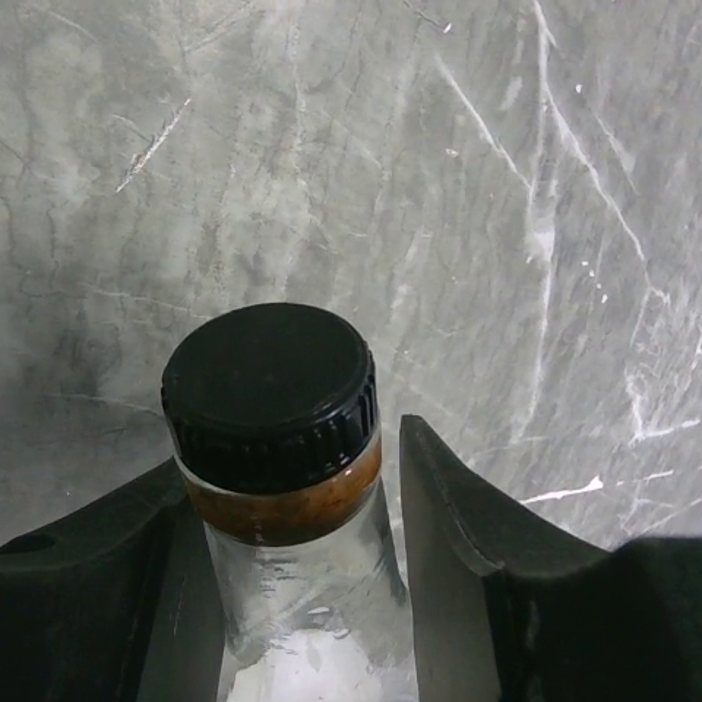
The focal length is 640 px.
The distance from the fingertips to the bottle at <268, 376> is 6.0 centimetres.
